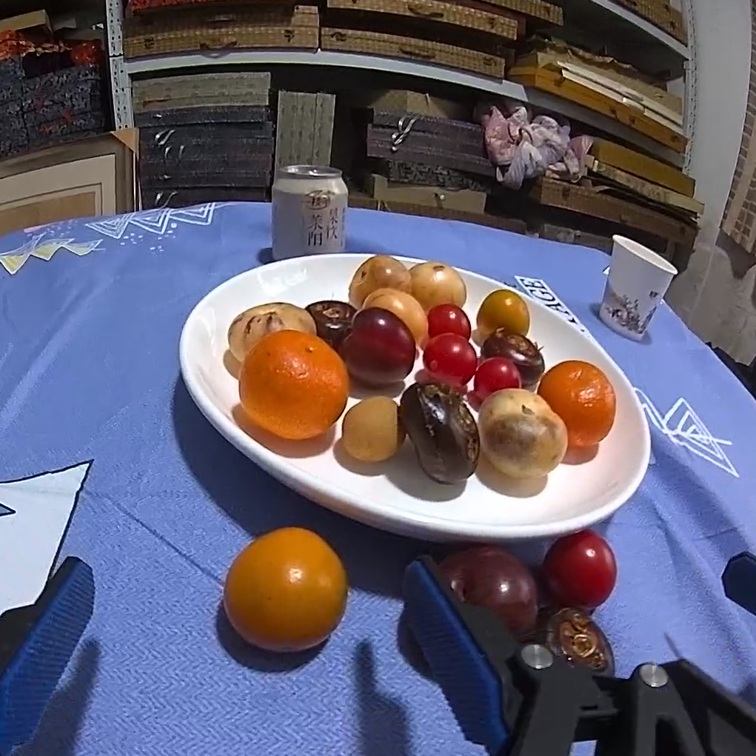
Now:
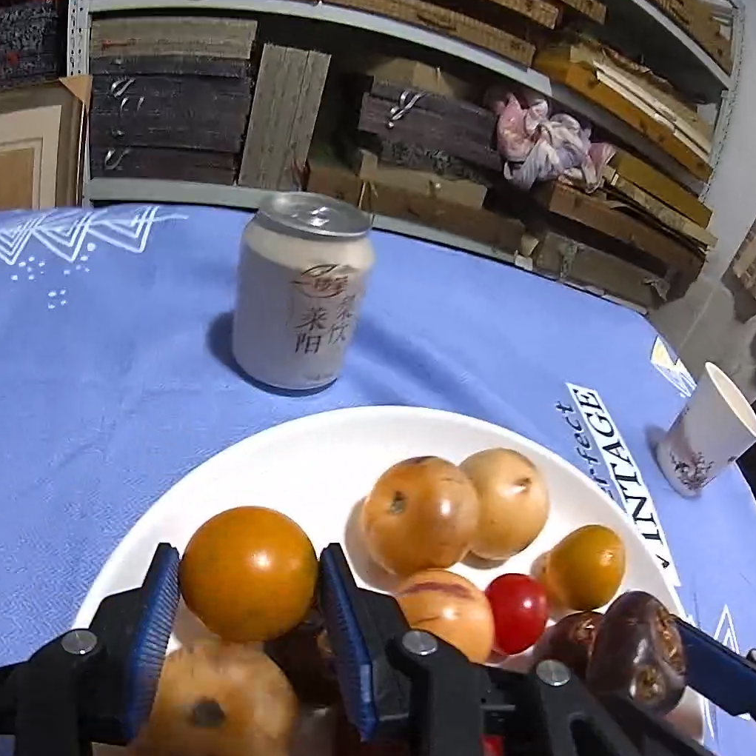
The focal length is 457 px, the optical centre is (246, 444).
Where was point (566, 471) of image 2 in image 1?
[483, 279]
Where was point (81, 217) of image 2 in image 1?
[162, 211]
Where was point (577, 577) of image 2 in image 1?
[491, 312]
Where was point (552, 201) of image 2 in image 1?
[542, 195]
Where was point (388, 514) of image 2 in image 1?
[359, 281]
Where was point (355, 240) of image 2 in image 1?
[334, 177]
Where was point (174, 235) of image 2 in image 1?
[230, 215]
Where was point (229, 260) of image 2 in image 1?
[267, 225]
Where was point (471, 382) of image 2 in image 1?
hidden
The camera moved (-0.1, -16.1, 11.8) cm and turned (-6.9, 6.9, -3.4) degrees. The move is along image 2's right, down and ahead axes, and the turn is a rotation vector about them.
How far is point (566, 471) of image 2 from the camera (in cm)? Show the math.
Same point in image 1: (483, 279)
Lens distortion: too large to triangulate
Depth by eye ≈ 17.6 cm
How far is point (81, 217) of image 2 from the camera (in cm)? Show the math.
Same point in image 1: (162, 211)
Lens distortion: too large to triangulate
Depth by eye ≈ 34.0 cm
